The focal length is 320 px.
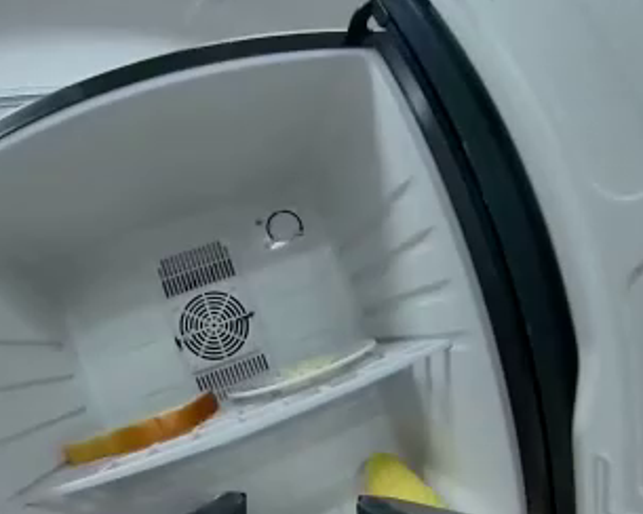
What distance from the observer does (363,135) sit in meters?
0.280

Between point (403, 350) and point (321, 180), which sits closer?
point (403, 350)

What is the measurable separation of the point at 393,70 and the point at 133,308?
0.357 meters

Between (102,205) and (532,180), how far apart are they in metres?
0.339

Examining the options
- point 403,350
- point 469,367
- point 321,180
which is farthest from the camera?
point 321,180

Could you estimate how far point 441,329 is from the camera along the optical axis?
0.820ft

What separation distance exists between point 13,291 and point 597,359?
1.490ft

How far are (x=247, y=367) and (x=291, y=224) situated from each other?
0.622 feet

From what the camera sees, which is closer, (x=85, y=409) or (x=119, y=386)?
(x=85, y=409)

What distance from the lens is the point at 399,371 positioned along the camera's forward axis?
32.2cm

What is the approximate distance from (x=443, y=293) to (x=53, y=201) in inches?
13.05

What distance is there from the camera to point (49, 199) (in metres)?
0.224

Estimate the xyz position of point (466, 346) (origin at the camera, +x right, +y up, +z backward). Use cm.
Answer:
(11.2, -6.4, -22.5)

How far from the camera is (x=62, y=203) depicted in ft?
0.780

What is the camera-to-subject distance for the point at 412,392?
1.009ft

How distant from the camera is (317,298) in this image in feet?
1.303

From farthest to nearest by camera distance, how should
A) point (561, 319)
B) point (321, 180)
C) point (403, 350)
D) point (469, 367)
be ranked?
point (321, 180)
point (403, 350)
point (469, 367)
point (561, 319)

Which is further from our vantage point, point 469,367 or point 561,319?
point 469,367

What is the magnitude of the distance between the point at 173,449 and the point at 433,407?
237 millimetres

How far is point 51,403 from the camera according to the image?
0.727 ft

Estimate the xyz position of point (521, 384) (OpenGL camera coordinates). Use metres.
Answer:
(0.136, -0.077, -0.182)

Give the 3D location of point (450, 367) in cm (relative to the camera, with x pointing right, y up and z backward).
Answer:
(10.9, -8.8, -24.6)

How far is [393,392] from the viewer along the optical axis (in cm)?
34.6
